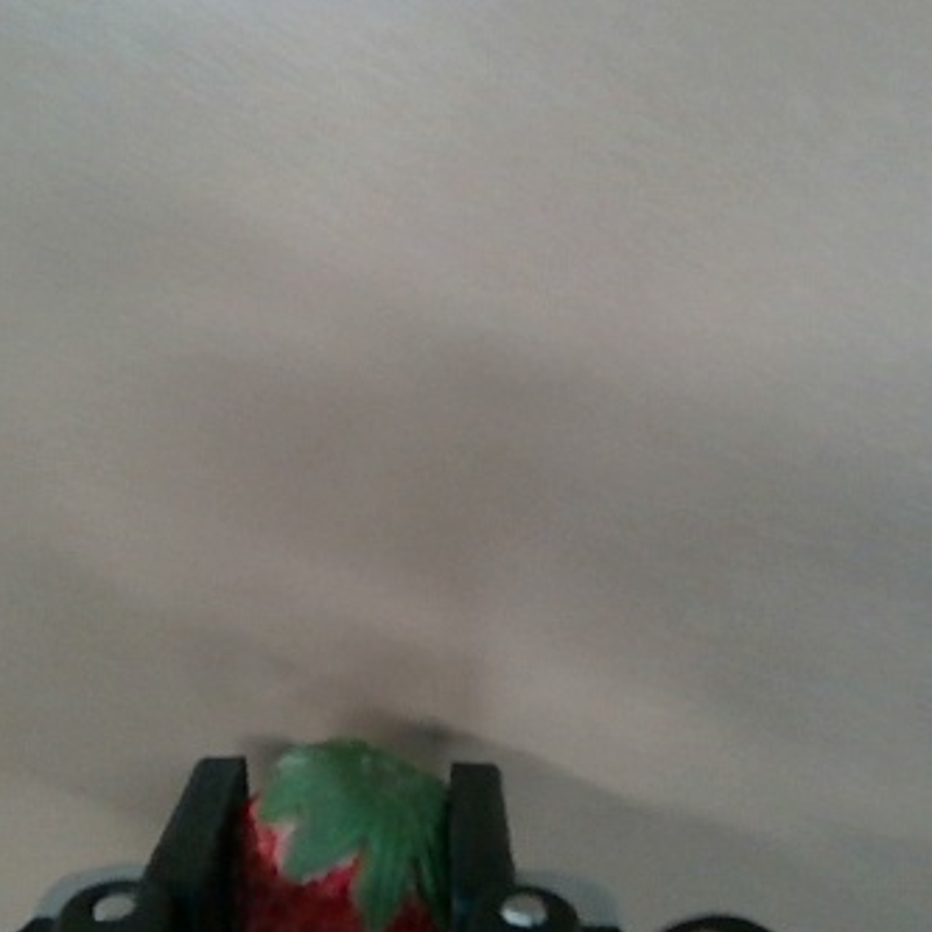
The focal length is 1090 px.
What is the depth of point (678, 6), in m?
0.137
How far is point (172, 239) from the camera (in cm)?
14.9
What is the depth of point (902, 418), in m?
0.146
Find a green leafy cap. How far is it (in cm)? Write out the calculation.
Location: (351, 799)
Opposite edges: (292, 836), (443, 836)
Size in the image = 443 − 292 = 151 px
True size ≈ 1.9 cm
Depth = focal length × true size / size in the image = 1090 × 1.9 / 151 = 13.7 cm
